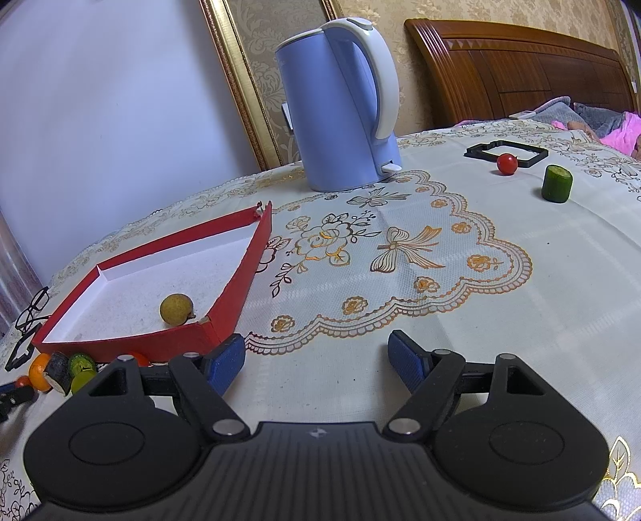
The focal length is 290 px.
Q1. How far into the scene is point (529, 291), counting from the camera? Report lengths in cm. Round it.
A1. About 16 cm.

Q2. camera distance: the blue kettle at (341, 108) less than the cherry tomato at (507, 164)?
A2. no

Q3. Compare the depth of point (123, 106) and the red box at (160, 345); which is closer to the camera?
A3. Closer: the red box at (160, 345)

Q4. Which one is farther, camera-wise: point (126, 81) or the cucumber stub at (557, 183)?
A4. I think point (126, 81).

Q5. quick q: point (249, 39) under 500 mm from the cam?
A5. no

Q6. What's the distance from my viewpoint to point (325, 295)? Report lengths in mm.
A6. I'd say 223 mm.

